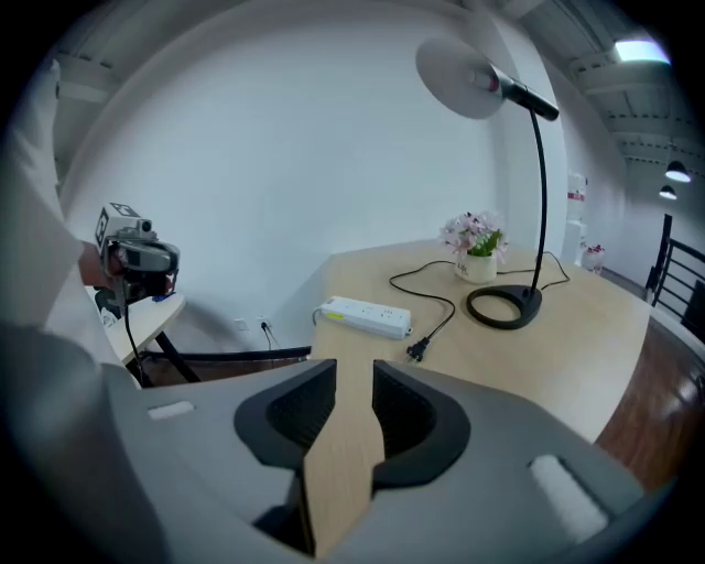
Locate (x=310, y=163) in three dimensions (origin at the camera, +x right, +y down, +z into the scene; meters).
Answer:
(-0.221, -0.578, 0.716)

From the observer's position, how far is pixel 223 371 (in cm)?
119.2

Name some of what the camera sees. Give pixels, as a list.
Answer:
- dark railing (664, 259)

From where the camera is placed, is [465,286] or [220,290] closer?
[465,286]

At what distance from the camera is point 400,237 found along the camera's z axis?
0.912 m

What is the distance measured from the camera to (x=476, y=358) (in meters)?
0.215

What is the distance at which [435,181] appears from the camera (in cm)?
79.9

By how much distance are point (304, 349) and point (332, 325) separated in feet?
3.213

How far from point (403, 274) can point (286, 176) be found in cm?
73.9

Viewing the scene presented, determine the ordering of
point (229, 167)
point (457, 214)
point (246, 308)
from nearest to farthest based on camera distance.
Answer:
1. point (229, 167)
2. point (457, 214)
3. point (246, 308)

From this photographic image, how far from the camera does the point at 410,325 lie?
0.308 m

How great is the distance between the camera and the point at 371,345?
0.950 feet

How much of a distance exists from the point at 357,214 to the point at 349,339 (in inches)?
27.75

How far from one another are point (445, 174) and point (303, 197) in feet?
2.622

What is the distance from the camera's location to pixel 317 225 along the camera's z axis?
0.846m

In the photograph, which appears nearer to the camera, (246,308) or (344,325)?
(344,325)

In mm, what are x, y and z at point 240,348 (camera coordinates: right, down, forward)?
(-950, 576, 1172)

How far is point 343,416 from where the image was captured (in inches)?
6.99
